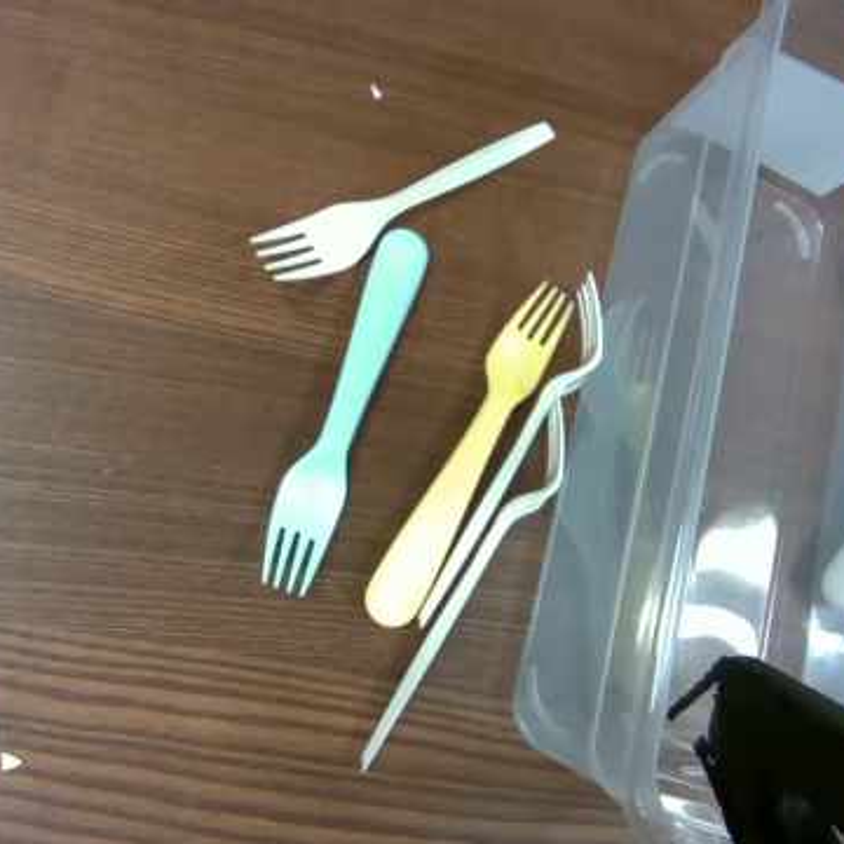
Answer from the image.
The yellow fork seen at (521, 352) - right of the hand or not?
Yep

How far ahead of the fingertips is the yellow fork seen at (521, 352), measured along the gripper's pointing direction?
23.6cm

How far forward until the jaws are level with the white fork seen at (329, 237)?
24.7cm

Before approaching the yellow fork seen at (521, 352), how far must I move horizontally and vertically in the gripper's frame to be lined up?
Right: 7.3cm; down: 4.4cm

